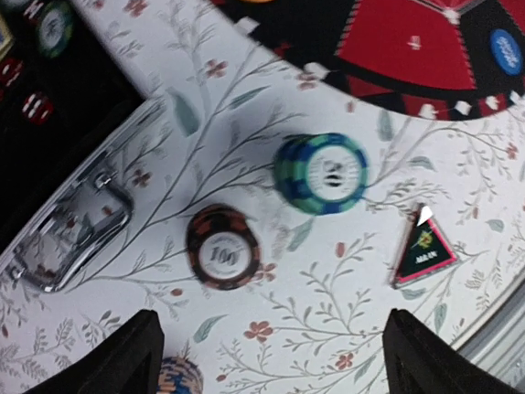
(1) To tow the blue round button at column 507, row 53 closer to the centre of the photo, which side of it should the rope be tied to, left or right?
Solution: left
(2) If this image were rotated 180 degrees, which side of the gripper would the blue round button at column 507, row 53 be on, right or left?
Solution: left
